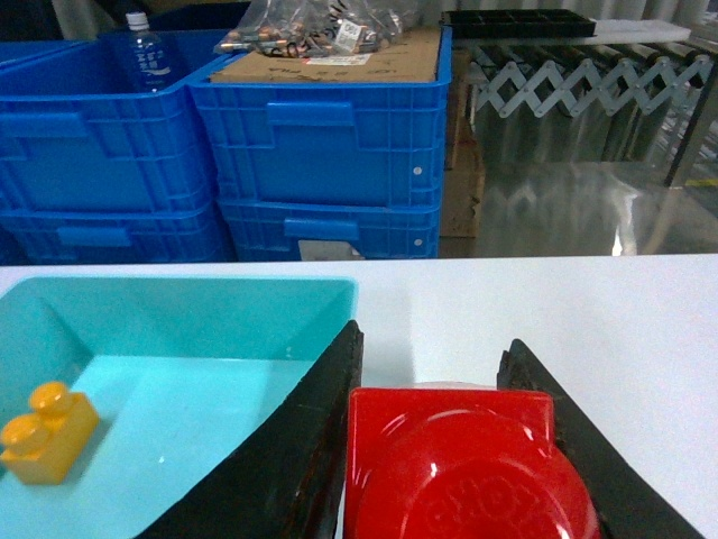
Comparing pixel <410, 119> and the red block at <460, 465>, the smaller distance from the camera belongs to the red block at <460, 465>.
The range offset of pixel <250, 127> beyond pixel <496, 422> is 51.8 centimeters.
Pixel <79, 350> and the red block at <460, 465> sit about 48.8 centimeters from each other.
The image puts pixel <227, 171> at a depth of 56.4 centimeters.
